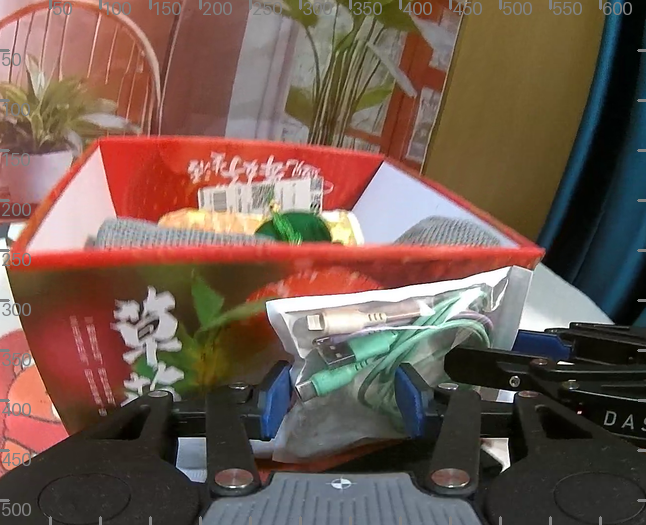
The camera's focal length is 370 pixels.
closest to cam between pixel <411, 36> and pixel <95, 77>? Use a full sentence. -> Measured from the camera, the closer of pixel <411, 36> and pixel <95, 77> is pixel <95, 77>.
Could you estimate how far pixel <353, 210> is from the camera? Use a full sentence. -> In camera coordinates, pixel <353, 210> has a depth of 0.412 m.
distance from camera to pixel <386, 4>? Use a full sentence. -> In camera coordinates, pixel <386, 4> has a depth of 0.524 m.
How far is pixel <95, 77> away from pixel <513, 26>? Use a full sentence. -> The estimated distance from pixel <513, 26> to pixel <95, 77> is 0.755 m.
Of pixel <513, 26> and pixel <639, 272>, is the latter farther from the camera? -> no
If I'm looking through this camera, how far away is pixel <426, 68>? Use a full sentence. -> Seen from the camera, pixel <426, 68> lies at a depth of 0.612 m.
